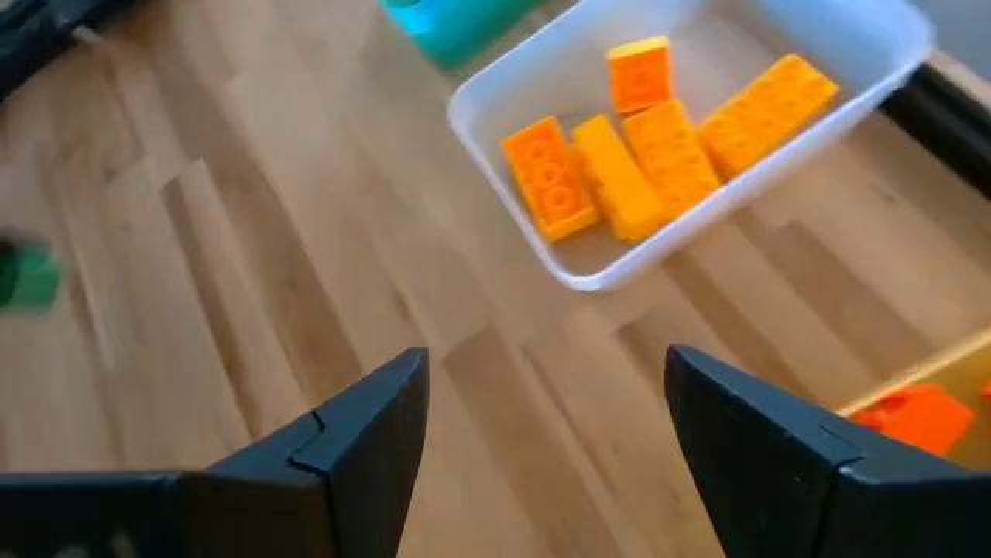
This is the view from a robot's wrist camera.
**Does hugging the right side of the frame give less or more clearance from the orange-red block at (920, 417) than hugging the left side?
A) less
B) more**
A

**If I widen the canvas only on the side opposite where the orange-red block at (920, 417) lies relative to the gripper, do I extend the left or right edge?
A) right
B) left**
B

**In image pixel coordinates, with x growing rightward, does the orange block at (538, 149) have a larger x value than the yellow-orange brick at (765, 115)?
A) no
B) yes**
A

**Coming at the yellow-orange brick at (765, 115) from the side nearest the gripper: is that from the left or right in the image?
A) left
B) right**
A

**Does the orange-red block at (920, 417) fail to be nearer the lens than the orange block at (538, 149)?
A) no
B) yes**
A

